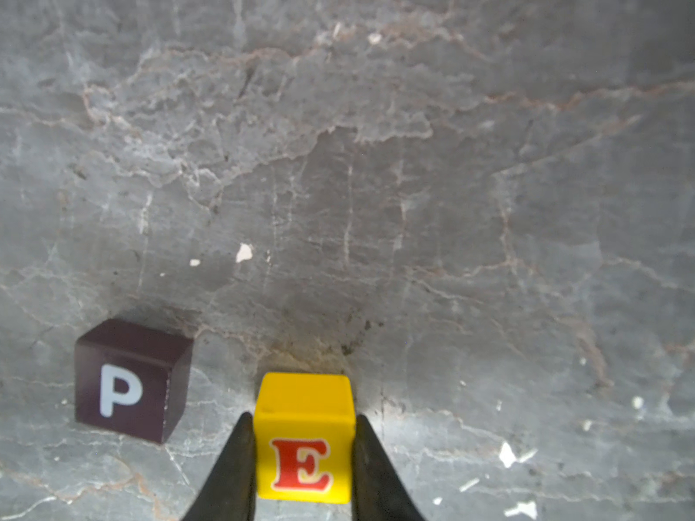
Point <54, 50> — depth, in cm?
6.9 cm
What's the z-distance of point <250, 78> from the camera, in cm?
7.5 cm
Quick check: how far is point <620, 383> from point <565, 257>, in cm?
4.5 cm
